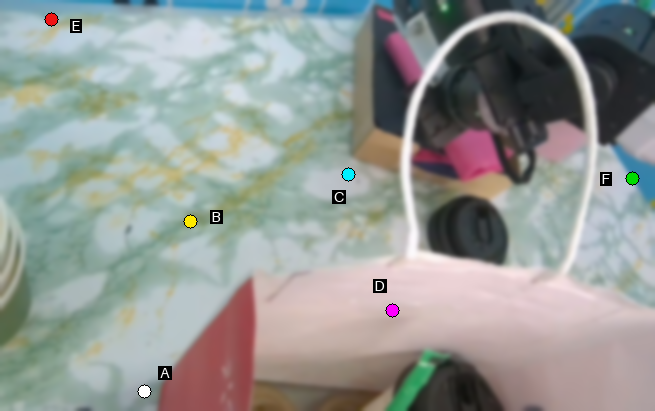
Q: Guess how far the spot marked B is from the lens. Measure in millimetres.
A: Roughly 409 mm from the viewpoint.
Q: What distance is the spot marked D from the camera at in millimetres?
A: Roughly 207 mm.
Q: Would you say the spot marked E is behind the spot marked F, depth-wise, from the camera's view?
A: no
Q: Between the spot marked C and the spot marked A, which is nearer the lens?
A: The spot marked A, by the look of it.
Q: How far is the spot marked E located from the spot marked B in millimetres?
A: Best guess: 261 mm.
